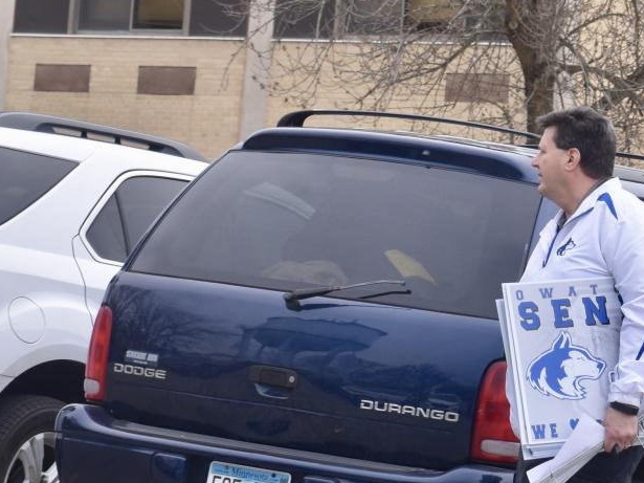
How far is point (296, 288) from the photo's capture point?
23.0 feet

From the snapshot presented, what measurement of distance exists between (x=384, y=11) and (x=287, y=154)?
13.0 metres

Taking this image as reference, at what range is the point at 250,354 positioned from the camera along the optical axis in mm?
6951

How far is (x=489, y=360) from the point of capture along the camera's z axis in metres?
6.58

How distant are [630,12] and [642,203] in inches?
523

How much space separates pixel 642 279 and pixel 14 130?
13.3 feet

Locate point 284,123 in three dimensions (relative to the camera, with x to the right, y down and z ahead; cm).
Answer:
(-14, -43, 795)

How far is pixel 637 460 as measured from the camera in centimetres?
625

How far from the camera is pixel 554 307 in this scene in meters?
6.15

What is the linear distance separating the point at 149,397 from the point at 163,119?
23046 millimetres

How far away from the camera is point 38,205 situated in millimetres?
9162

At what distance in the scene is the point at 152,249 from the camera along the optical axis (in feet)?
24.5

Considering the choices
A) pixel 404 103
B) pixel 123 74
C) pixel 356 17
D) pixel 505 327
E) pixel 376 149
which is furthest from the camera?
pixel 123 74

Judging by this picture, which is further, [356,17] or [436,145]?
[356,17]

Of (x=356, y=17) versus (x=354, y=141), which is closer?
(x=354, y=141)

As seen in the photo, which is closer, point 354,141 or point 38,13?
point 354,141

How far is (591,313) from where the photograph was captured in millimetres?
6155

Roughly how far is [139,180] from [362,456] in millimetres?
3266

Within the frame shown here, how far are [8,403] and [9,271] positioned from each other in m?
0.53

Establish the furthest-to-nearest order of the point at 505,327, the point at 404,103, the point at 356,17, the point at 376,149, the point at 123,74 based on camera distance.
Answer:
the point at 123,74
the point at 404,103
the point at 356,17
the point at 376,149
the point at 505,327

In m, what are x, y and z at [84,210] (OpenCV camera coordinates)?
(-1.01, -0.13, 9.35)

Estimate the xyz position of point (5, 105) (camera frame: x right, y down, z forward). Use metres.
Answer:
(-4.45, -1.93, 31.11)

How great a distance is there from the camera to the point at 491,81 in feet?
70.5
